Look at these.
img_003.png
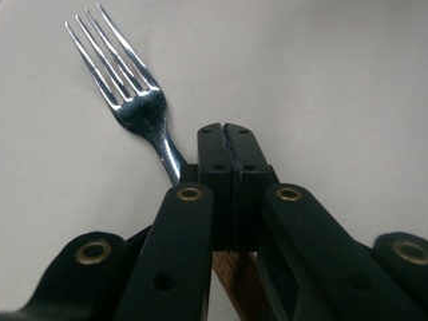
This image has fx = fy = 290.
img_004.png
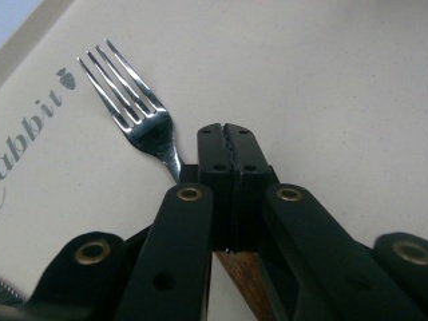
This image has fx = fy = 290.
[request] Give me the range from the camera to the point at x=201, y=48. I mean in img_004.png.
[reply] about 6.3 in
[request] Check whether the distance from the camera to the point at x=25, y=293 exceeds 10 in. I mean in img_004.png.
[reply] no
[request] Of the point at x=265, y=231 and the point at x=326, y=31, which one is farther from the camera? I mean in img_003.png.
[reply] the point at x=326, y=31
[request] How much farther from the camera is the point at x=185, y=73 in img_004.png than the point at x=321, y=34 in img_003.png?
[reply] 0.8 in
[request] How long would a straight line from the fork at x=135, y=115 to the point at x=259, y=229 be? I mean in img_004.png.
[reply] about 3.7 in
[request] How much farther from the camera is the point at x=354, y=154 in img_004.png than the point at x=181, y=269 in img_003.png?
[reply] 2.8 in
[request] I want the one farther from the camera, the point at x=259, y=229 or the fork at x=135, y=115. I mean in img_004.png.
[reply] the fork at x=135, y=115
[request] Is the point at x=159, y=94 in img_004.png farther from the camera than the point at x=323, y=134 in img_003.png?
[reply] yes
